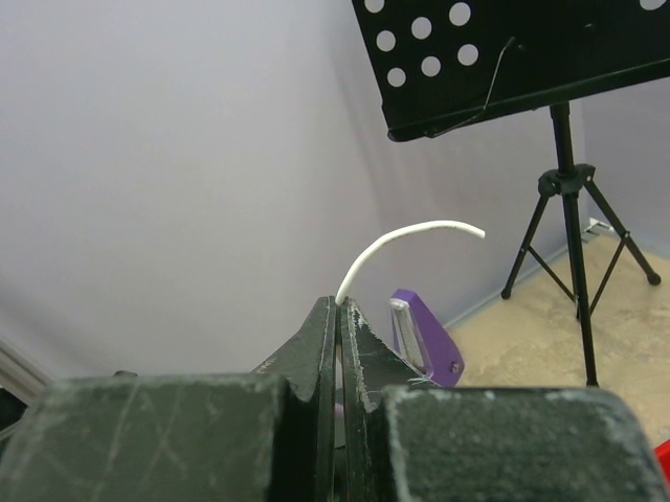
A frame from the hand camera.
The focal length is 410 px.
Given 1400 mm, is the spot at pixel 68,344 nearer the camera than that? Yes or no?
Yes
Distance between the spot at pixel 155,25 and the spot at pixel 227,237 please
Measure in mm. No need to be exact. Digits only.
295
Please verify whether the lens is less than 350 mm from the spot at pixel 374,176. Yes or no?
No
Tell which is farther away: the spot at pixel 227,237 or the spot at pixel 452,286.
spot at pixel 452,286
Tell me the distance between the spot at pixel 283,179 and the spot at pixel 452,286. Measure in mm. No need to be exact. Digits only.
424
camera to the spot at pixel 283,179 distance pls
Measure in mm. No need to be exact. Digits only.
637
